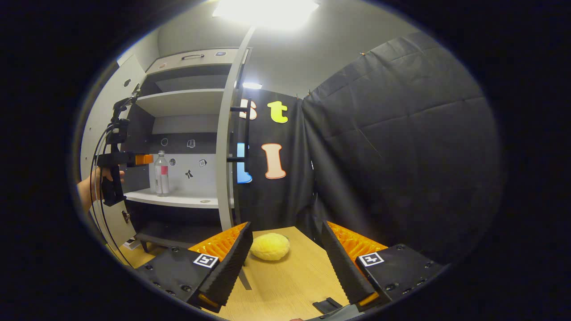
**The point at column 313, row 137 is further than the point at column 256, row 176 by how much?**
Approximately 20.7 cm.

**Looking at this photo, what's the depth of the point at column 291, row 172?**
Approximately 105.9 cm.

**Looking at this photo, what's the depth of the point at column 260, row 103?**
Approximately 107.1 cm.

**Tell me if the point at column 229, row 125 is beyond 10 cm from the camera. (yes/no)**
Yes.

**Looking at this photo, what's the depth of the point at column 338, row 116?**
Approximately 85.9 cm.

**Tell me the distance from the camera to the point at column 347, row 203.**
Approximately 79.9 cm.

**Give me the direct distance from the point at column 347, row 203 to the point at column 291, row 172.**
Approximately 47.4 cm.

